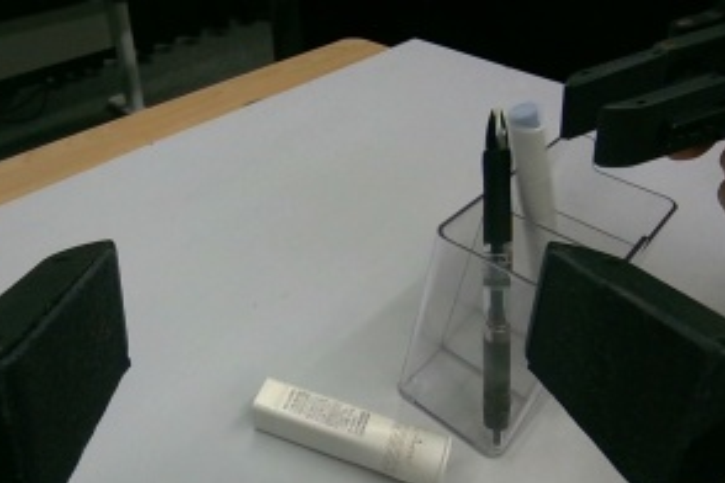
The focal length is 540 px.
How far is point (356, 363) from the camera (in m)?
0.288
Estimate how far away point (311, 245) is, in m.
0.365
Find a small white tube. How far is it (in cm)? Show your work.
Position in the image: (311, 420)
Endpoints: (256, 403), (445, 466)
Size in pixels = sqrt((445 - 256)^2 + (466 - 403)^2) = 199 px
Actual size: about 8.6 cm
Distance = focal length * actual size / size in pixels = 540 * 8.6 / 199 = 23.3 cm
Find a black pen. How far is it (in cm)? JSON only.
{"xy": [496, 158], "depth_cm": 21.4}
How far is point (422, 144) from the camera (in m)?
0.474
